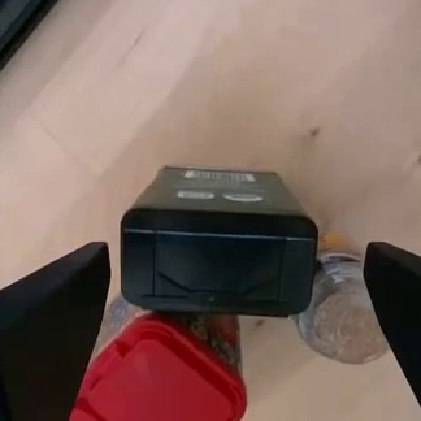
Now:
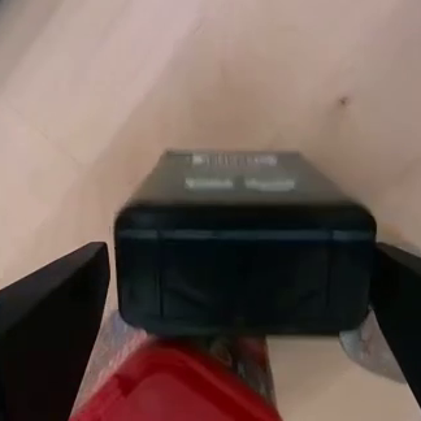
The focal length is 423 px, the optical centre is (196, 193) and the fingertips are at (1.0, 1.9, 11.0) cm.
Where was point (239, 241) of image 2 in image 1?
[214, 239]
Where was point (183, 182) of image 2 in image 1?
[175, 193]
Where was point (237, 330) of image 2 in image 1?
[210, 308]
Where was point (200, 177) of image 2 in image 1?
[189, 189]
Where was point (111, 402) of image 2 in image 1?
[110, 361]
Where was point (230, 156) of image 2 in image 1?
[216, 173]
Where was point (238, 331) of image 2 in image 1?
[211, 309]
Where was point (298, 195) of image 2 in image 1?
[263, 206]
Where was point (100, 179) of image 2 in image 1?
[108, 186]
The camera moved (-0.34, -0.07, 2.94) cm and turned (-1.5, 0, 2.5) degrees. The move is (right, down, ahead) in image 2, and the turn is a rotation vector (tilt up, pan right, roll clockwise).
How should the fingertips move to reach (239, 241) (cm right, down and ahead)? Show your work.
Match in image 1: (214, 239)
Lens distortion: small
Corrected for the turn = (214, 239) rotated by (1.5, 0, -2.5) degrees = (216, 227)
Parallax in x = 216 - 239 = -23 px
Pixels from centre = 216 - 196 = 20 px
Depth = (focal length * move right - pixels from centre * move ahead) / parallax = (423 * (-0.34) - 20 * 2.94) / (-23) = (-143.82 - 58.8) / (-23) = -202.62 / (-23) = 8.8 cm
Right of the camera = (x - centre x) * depth / focal length = (239 - 196) * 8.8 / 423 = 0.9 cm
Down from the camera = (y - centre y) * depth / focal length = (241 - 193) * 8.8 / 423 = 1.0 cm
Offset = (right, down, depth) - fingertips = (0.9, 1.0, 8.8) - (1.0, 1.9, 11.0) = (-0.1, -0.9, -2.2) cm
Between the fingers? maybe
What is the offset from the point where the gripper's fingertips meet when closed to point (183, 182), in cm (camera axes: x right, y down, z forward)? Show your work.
Match in image 1: (175, 193)
Lens distortion: small
Corrected for the turn = (175, 193) rotated by (1.5, 0, -2.5) degrees = (175, 183)
Parallax in x = 175 - 183 = -8 px, too small to triangulate
Depth: about 10.9 cm
Right of the camera = (x - centre x) * depth / focal length = (183 - 196) * 10.9 / 423 = -0.3 cm
Down from the camera = (y - centre y) * depth / focal length = (182 - 193) * 10.9 / 423 = -0.3 cm
Offset = (right, down, depth) - fingertips = (-0.3, -0.3, 10.9) - (1.0, 1.9, 11.0) = (-1.3, -2.2, -0.1) cm
Between the fingers? no
